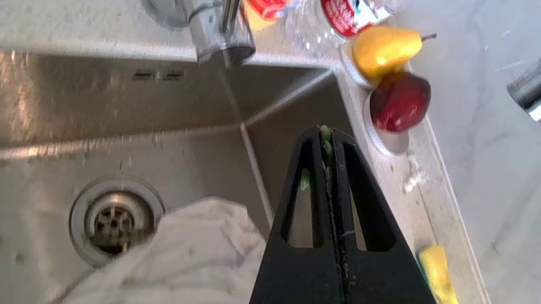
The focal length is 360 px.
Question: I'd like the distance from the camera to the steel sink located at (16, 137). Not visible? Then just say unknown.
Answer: 41.6 centimetres.

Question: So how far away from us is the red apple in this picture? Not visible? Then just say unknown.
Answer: 48.5 centimetres.

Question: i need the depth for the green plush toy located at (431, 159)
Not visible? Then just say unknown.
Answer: unknown

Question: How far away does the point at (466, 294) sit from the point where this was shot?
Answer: 52.9 centimetres.

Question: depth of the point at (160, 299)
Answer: 47.6 centimetres.

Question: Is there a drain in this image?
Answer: Yes.

